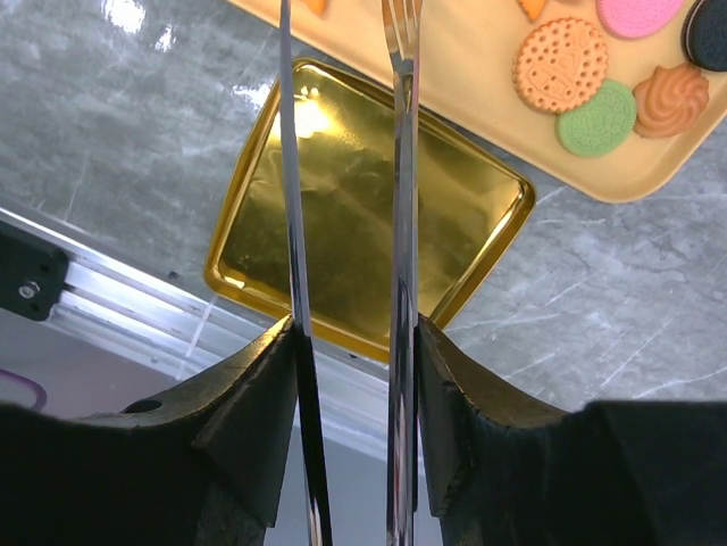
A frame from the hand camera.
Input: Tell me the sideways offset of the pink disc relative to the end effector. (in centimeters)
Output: right by 13.8 centimetres
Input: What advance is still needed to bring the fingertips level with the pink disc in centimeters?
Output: roughly 17.1 centimetres
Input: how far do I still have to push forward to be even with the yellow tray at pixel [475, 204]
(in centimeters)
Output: roughly 14.1 centimetres
